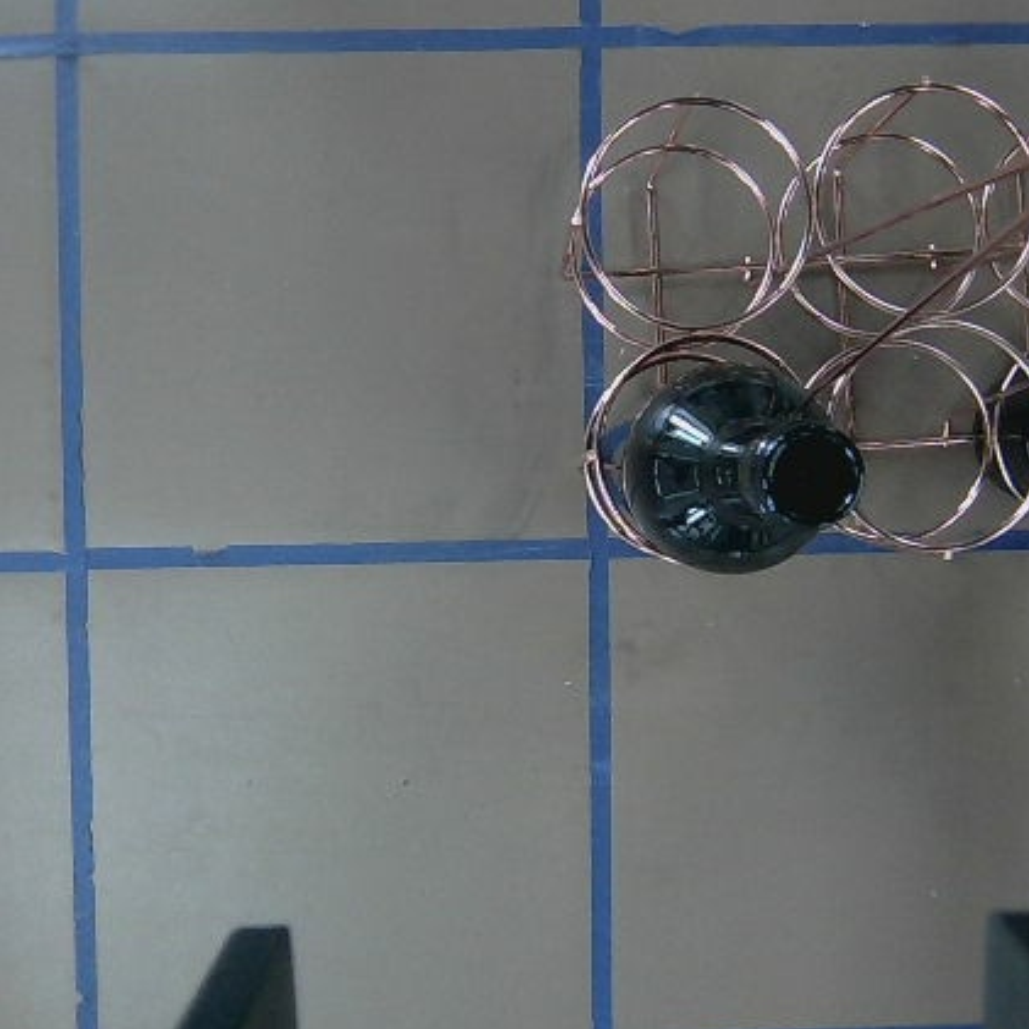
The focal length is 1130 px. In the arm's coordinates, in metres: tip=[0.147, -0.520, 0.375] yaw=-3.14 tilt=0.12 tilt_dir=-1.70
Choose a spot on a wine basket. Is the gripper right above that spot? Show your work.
Wine basket: at (912, 331)
Going straight down, the gripper lands at: (565, 667)
Offset right in the picture ≈ 0.166 m
Offset up in the picture ≈ 0.156 m
Picture right, in the arm's axes = (cos(yaw), sin(yaw)) = (cos(-3.14), sin(-3.14)) = (-1.000, -0.002)
Picture up, in the arm's axes = (-sin(yaw), cos(yaw)) = (0.002, -1.000)
Move = offset right × picture right + offset up × picture up = 0.166 × (-1.000, -0.002) + 0.156 × (0.002, -1.000) = (-0.166, -0.156) m
Goal = tip + move = (0.147, -0.520) + (-0.166, -0.156) = (-0.019, -0.676) m
Length of the move = √((-0.166)² + (-0.156)²) = 0.228 m
Lined up (within 0.02 m)? 0.228 ≥ 0.02, so no
